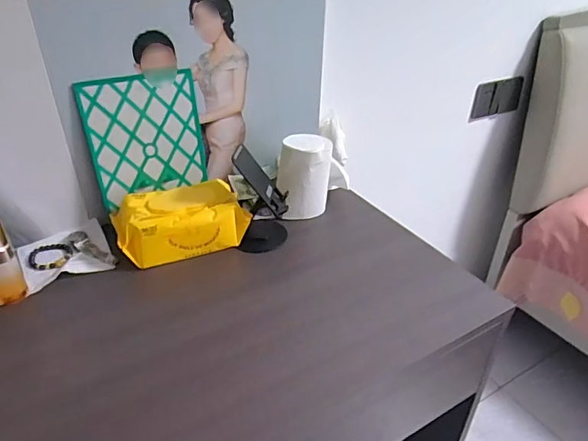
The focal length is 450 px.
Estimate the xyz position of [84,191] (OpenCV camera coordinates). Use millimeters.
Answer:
(-327, -46, 700)

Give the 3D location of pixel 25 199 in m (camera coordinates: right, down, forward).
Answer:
(-0.405, -0.032, 0.675)

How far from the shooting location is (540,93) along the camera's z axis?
1.222m

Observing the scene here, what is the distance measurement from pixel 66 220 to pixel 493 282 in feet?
4.126

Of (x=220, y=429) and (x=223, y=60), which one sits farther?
(x=223, y=60)

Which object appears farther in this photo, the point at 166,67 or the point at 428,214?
the point at 428,214

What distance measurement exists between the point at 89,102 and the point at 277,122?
327 millimetres

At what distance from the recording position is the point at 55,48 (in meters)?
0.593

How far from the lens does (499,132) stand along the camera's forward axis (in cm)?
129.5

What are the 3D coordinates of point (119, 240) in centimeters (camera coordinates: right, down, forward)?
(-24.5, 2.7, 62.9)

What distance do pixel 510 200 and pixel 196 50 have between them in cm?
108.1

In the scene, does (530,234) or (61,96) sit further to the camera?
(530,234)

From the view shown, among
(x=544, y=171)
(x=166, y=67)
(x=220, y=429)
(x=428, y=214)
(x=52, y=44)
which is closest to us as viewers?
(x=220, y=429)

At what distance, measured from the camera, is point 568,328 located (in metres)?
1.320

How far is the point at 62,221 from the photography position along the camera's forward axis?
0.714 m

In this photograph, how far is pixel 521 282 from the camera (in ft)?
4.527

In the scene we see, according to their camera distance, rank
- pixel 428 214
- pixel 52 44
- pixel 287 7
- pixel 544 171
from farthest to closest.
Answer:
pixel 428 214 → pixel 544 171 → pixel 287 7 → pixel 52 44

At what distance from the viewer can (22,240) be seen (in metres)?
0.701

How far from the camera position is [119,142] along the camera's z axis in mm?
679

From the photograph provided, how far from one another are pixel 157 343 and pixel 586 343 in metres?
1.290

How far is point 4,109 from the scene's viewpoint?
600 millimetres

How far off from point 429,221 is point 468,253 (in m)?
0.171

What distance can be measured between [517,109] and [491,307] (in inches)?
33.91
